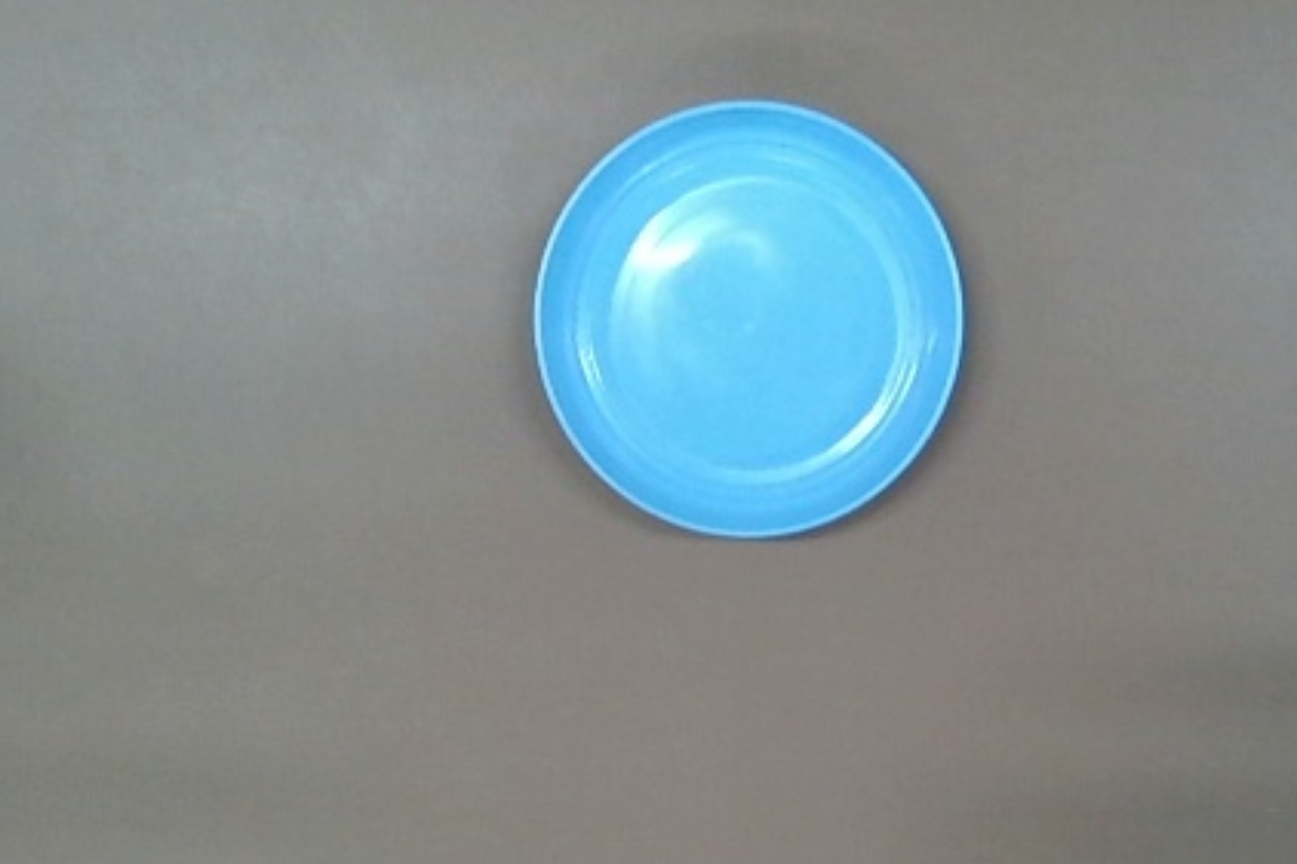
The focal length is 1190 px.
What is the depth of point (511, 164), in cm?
57.3
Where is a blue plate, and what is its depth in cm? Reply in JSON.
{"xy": [745, 318], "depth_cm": 56.7}
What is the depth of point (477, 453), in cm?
59.6
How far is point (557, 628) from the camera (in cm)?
60.8
